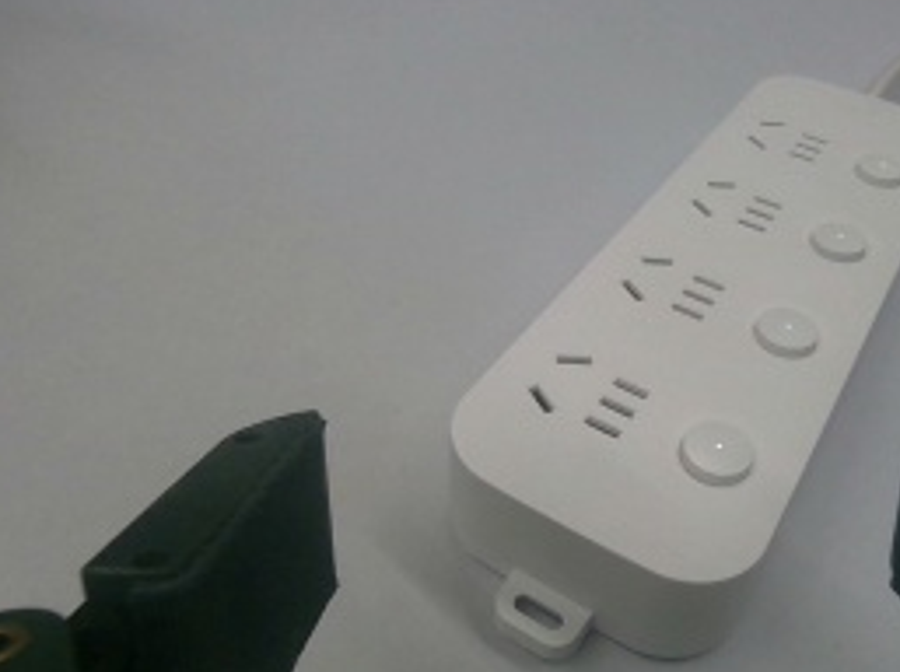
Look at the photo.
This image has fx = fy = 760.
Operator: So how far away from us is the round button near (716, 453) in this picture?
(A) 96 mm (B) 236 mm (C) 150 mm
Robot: C
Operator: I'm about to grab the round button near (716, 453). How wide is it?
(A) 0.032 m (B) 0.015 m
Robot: B
